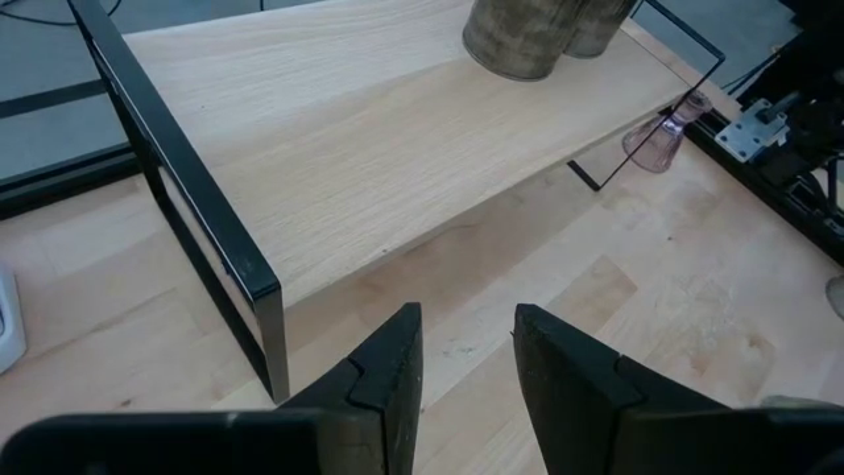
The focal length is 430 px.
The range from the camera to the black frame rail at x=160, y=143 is 6.9in.
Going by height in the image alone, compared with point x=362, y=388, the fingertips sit higher.
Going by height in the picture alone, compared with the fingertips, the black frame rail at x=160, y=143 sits higher.
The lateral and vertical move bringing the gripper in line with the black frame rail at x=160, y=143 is 4.7in to the left and 1.3in up.
